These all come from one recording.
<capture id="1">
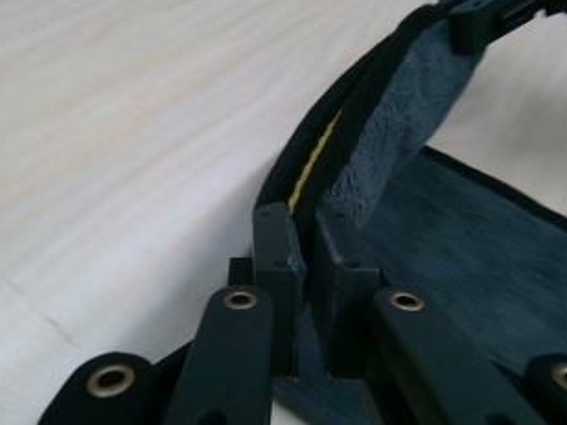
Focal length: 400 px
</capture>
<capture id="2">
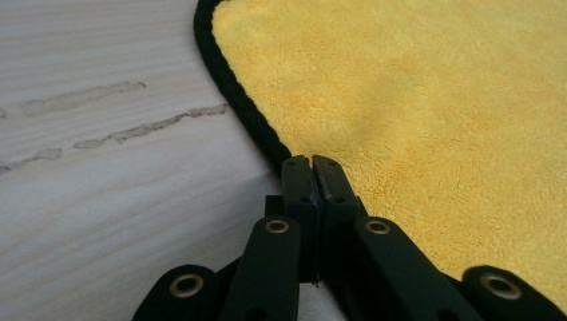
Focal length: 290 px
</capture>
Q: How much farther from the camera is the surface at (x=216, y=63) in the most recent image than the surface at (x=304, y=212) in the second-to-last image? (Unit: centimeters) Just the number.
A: 3.0
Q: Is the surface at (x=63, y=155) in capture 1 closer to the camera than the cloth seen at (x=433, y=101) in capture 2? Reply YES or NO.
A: NO
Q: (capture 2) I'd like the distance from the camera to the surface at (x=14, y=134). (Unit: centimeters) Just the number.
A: 10.8
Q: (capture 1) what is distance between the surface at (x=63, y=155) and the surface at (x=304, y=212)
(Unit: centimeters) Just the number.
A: 17.8
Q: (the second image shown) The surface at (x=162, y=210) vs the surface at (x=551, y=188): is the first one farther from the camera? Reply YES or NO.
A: NO
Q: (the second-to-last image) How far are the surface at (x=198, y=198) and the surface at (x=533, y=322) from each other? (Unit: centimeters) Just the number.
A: 18.7
